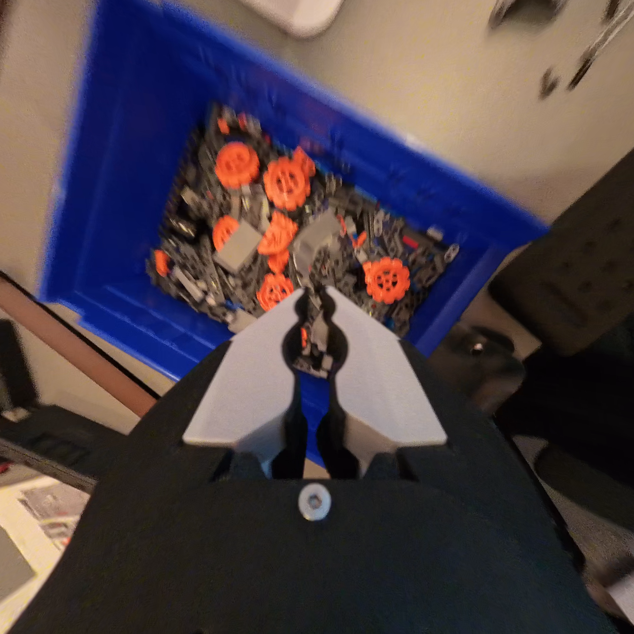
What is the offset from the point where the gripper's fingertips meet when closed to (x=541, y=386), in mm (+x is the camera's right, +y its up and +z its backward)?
(236, -89, -129)

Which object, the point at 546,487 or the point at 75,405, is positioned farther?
the point at 546,487

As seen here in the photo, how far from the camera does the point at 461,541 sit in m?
0.044

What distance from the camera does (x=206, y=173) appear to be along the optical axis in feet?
0.820

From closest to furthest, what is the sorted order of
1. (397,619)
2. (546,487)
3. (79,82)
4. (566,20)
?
(397,619) < (79,82) < (566,20) < (546,487)

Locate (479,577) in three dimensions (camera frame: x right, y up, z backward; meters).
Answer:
(0.025, -0.040, -0.041)

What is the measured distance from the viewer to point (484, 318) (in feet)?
0.851

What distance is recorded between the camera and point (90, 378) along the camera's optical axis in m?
0.304

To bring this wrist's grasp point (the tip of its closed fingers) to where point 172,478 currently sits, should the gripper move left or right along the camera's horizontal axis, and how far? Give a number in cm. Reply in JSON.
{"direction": "left", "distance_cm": 3.1}

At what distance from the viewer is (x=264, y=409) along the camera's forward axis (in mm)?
70

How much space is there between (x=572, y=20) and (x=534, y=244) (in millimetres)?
160

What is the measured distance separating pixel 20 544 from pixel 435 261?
0.696 metres

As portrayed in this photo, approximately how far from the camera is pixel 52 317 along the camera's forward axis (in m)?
0.323

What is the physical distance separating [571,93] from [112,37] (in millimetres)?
323

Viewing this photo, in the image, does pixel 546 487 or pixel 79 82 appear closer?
pixel 79 82

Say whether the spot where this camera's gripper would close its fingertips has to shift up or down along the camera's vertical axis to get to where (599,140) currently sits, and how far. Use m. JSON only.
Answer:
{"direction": "up", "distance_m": 0.126}

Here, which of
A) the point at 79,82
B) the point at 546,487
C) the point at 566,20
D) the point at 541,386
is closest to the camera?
the point at 79,82

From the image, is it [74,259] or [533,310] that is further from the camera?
[533,310]

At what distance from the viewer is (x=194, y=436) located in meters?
0.064

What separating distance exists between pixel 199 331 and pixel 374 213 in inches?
7.89

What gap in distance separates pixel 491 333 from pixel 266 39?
0.320 m

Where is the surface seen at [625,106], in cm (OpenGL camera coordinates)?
(23.8, 16.2, -20.5)

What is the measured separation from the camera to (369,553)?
0.043 m

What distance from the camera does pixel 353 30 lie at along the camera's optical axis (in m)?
0.216

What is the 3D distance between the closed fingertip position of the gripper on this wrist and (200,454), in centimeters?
10.6

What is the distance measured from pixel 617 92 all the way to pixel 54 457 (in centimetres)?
58.9

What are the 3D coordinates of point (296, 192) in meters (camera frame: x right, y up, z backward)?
(-0.018, 0.109, -0.233)
